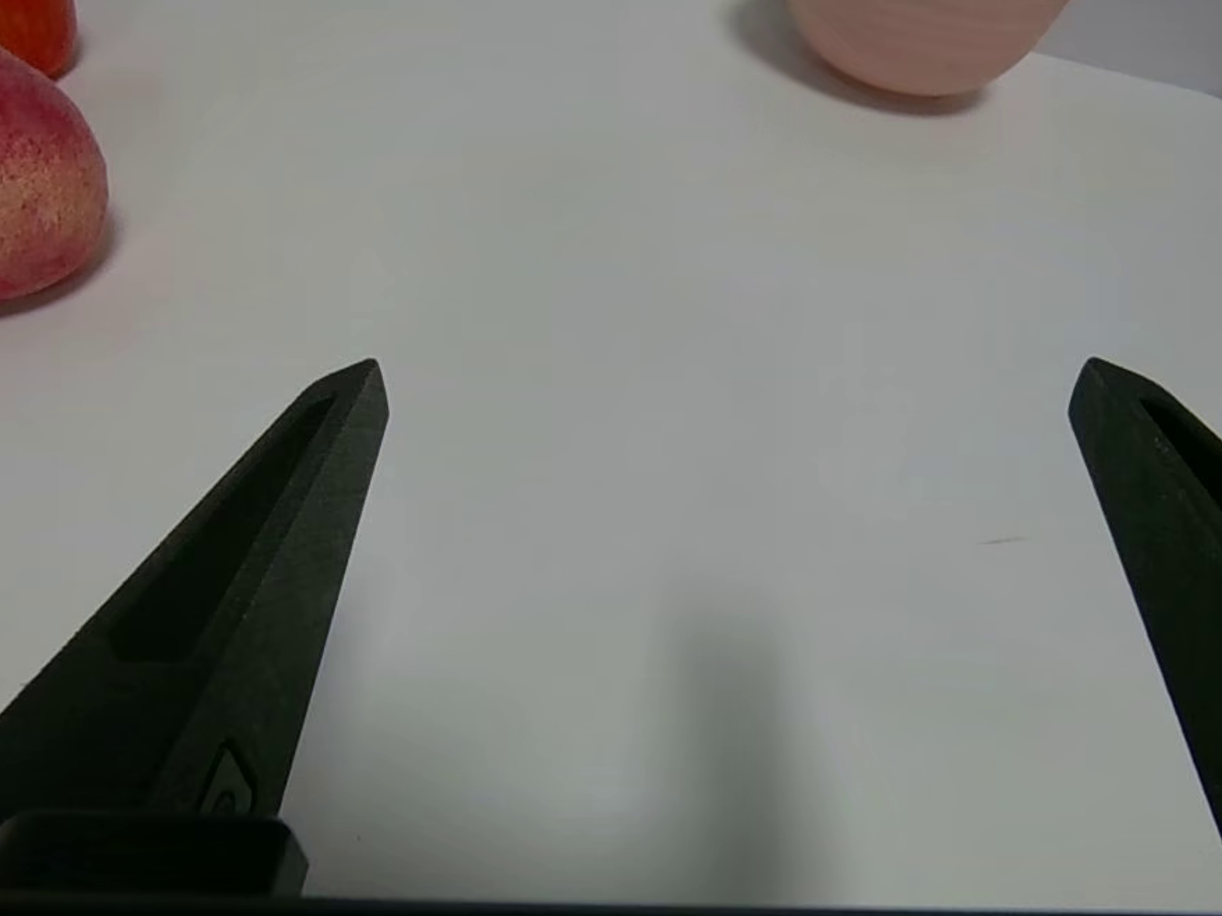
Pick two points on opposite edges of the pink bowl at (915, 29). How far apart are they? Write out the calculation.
Real size ≈ 12.5 cm
Edges: (790, 5), (1058, 12)
Size in the image = √((1058 − 790)² + (12 − 5)²) = 268 px
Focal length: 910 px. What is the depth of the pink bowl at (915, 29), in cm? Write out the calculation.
Depth = focal length × real size / size in the image = 910 × 12.5 / 268 = 42.4 cm
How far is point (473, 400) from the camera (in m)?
0.270
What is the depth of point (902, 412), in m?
0.296
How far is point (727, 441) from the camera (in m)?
0.274
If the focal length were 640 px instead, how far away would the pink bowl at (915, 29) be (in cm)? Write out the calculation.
Depth = focal length × real size / size in the image = 640 × 12.5 / 268 = 29.9 cm
